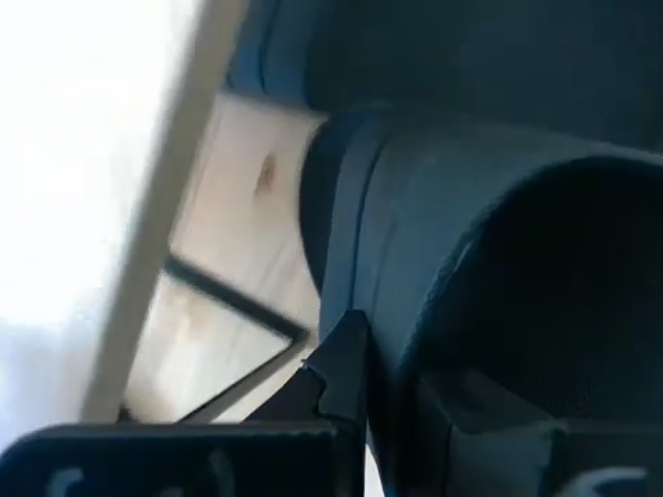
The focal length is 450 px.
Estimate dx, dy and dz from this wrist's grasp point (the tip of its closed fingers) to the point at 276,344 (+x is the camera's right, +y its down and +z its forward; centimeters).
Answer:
(-4.1, 3.4, 14.1)

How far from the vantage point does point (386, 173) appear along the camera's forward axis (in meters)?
0.117

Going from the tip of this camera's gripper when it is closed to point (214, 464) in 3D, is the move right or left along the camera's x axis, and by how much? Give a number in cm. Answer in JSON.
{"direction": "left", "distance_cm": 1.9}

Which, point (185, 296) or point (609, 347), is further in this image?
point (185, 296)

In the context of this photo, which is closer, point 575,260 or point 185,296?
point 575,260

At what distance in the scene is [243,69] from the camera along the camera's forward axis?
230 mm

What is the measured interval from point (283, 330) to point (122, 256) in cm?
15.7

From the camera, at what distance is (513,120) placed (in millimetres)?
188

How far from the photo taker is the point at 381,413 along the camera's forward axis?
3.29 inches

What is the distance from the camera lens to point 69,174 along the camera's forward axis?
0.329 feet

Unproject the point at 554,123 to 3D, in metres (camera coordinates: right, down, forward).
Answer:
(0.091, -0.051, 0.183)

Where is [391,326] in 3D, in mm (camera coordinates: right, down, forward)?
(12, 15, 86)

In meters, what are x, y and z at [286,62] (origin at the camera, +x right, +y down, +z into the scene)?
(-0.022, -0.092, 0.222)

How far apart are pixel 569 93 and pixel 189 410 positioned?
0.265m

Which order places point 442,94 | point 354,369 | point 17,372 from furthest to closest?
1. point 442,94
2. point 17,372
3. point 354,369

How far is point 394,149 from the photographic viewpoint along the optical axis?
0.397ft

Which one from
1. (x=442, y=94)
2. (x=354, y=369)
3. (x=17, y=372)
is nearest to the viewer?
(x=354, y=369)

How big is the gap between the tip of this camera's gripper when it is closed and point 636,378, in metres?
0.070

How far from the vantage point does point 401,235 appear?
9.6cm

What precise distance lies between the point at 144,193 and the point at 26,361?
0.186 feet

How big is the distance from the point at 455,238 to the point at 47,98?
9.4 centimetres

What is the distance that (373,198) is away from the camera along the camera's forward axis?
117mm

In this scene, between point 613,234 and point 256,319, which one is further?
point 256,319

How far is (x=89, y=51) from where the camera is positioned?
0.312 feet

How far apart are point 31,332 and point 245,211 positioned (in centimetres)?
14.6

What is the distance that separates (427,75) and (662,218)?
0.402ft

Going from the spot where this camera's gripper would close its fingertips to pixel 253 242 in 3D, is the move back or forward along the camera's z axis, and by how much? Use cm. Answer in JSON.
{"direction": "forward", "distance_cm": 13.8}
